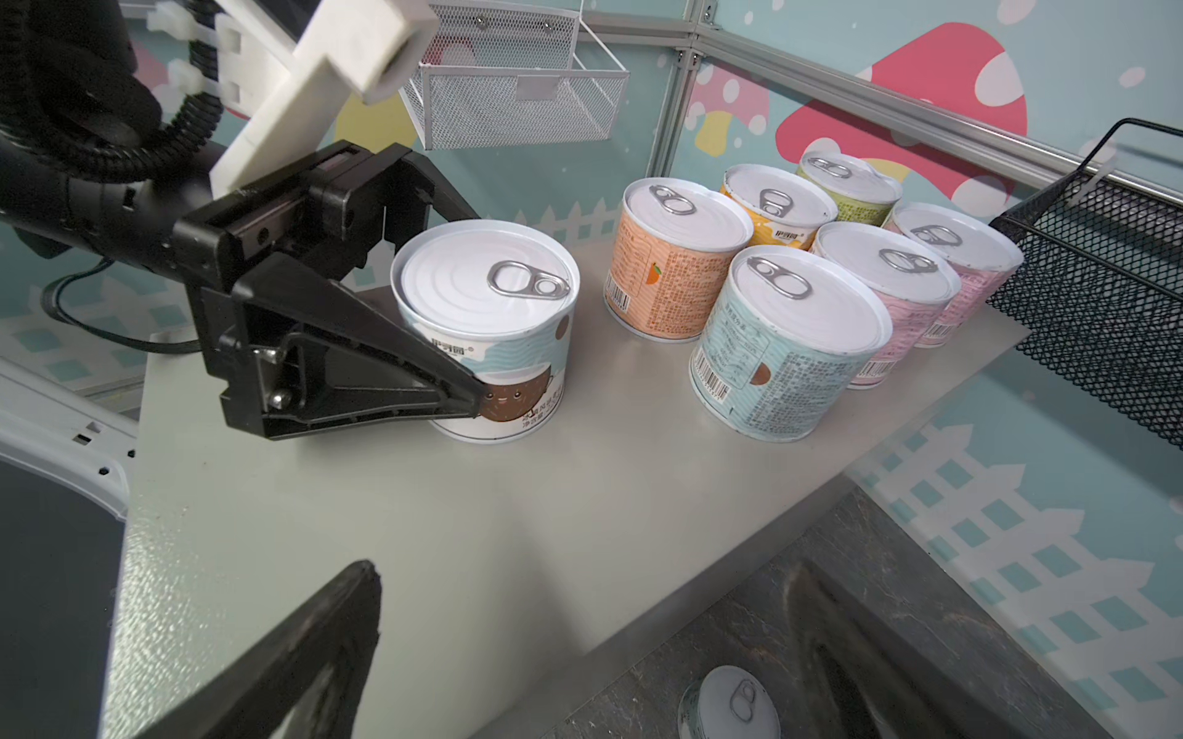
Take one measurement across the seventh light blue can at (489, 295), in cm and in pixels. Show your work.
True span ≈ 9.6 cm
Edges: (465, 221), (533, 431)
Span in the image = sqrt((533 - 465)^2 + (431 - 221)^2) = 221 px
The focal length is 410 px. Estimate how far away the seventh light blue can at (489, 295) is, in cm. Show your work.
Distance from the camera = focal length * true span / span in the image = 410 * 9.6 / 221 = 17.8 cm
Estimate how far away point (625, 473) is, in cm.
18.9
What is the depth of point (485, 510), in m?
0.17
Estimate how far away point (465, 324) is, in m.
0.15
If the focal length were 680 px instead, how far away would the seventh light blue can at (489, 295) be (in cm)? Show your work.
Distance from the camera = focal length * true span / span in the image = 680 * 9.6 / 221 = 29.5 cm
